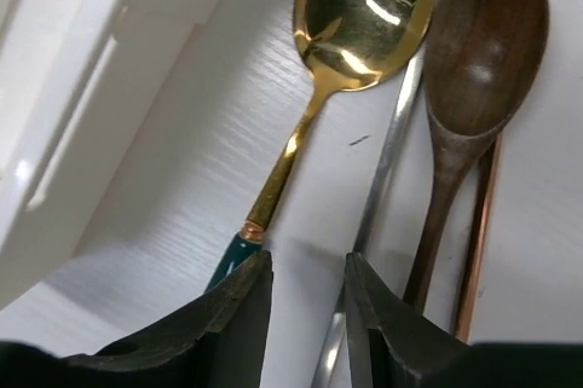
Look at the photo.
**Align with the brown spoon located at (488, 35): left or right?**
right

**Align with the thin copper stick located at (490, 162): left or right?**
right

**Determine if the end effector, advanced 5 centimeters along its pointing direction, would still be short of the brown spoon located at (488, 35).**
no

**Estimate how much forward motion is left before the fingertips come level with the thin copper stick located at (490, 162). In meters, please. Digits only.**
0.025

